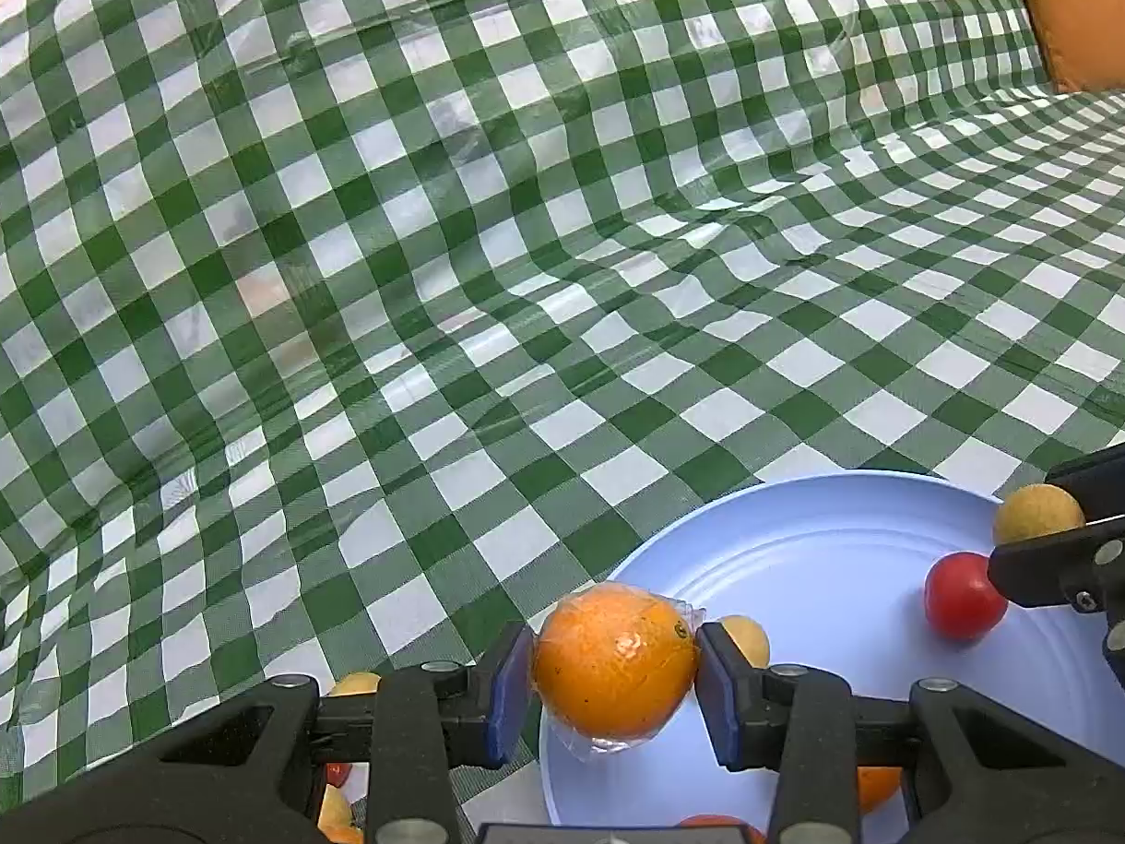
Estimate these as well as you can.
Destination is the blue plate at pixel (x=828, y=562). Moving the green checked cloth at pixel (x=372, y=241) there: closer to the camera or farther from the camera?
Closer
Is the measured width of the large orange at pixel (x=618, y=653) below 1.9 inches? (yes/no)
Yes
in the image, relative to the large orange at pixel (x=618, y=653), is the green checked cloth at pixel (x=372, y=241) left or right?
Left
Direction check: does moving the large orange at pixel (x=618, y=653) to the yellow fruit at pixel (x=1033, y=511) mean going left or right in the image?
Right
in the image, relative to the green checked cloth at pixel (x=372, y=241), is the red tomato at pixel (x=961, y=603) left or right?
Right
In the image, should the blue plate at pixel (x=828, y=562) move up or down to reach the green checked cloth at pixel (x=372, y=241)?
Up
